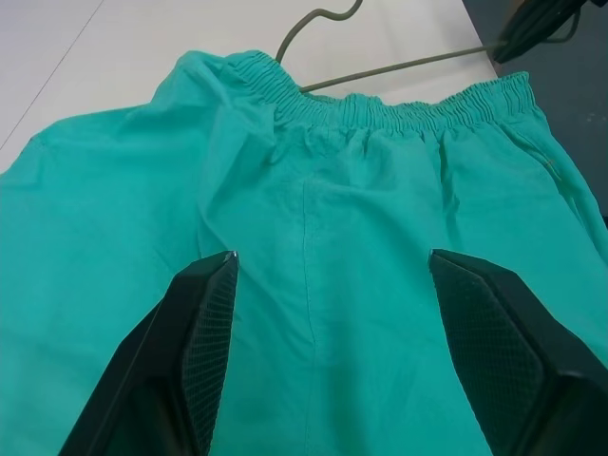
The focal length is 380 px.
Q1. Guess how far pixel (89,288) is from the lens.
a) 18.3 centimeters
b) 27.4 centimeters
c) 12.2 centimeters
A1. a

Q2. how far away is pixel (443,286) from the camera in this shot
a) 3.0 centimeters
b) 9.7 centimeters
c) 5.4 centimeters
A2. b

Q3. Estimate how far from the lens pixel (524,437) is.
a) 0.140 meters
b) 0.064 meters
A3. b

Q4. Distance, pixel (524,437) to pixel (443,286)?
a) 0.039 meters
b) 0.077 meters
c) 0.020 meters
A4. a

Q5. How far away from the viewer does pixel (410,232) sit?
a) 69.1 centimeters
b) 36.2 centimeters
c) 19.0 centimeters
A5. c

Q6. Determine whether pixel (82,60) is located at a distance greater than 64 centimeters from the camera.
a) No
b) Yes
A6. a

